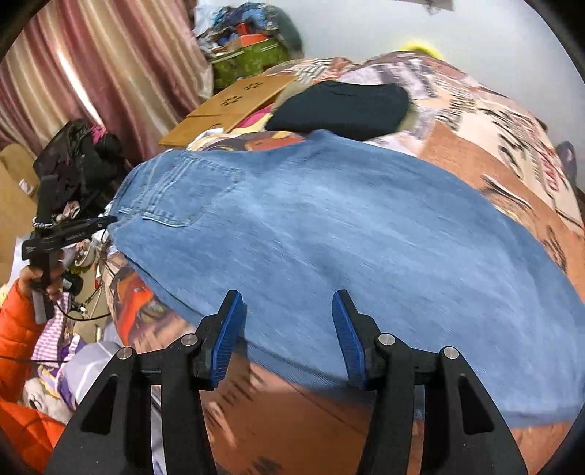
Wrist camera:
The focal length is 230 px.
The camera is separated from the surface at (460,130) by 24 centimeters.
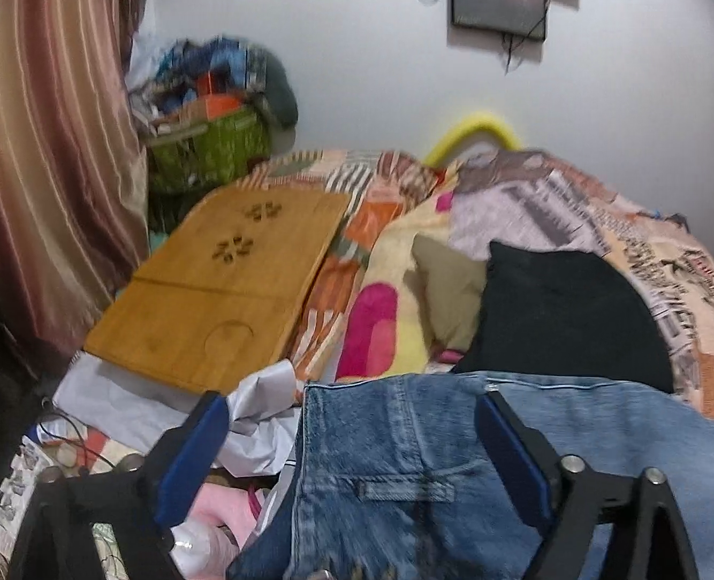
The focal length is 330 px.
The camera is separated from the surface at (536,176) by 56 centimeters.
